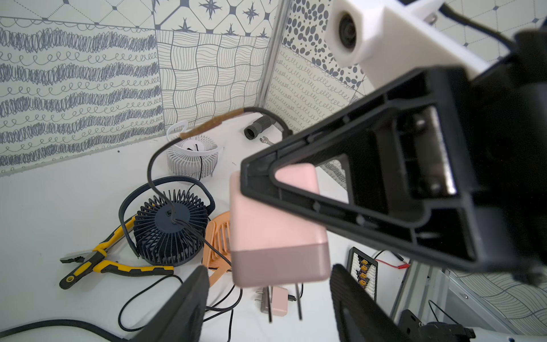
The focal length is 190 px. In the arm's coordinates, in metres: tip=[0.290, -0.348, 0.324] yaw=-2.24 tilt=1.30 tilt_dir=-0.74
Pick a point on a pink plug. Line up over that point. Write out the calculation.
Pink plug: at (275, 231)
Going straight down, the gripper lands at: (270, 275)
Gap right in the picture ≈ -0.006 m (measured in the arm's xy plane; from this camera angle, the point appears right of the landing spot)
Gap up in the picture ≈ 0.006 m
Picture right, in the arm's axes = (cos(yaw), sin(yaw)) = (cos(-2.24), sin(-2.24)) = (-0.620, -0.784)
Picture up, in the arm's axes = (-sin(yaw), cos(yaw)) = (0.784, -0.620)
Move = gap right * picture right + gap up * picture up = -0.006 * (-0.620, -0.784) + 0.006 * (0.784, -0.620) = (0.008, 0.001) m
Target = tip + move = (0.290, -0.348) + (0.008, 0.001) = (0.298, -0.347) m
Length of the move = sqrt(0.008^2 + 0.001^2) = 0.008 m
Already lined up (within 0.02 m)? 0.008 < 0.02, so yes
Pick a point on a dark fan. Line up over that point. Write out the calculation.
Dark fan: at (170, 225)
Going straight down, the gripper lands at: (270, 275)
Gap right in the picture ≈ -0.124 m
Gap up in the picture ≈ 0.153 m
Picture right, in the arm's axes = (cos(yaw), sin(yaw)) = (cos(-2.24), sin(-2.24)) = (-0.620, -0.784)
Picture up, in the arm's axes = (-sin(yaw), cos(yaw)) = (0.784, -0.620)
Move = gap right * picture right + gap up * picture up = -0.124 * (-0.620, -0.784) + 0.153 * (0.784, -0.620) = (0.197, 0.002) m
Target = tip + move = (0.290, -0.348) + (0.197, 0.002) = (0.487, -0.346) m
Length of the move = sqrt(0.197^2 + 0.002^2) = 0.197 m
Already lined up (within 0.02 m)? 0.197 >= 0.02, so no
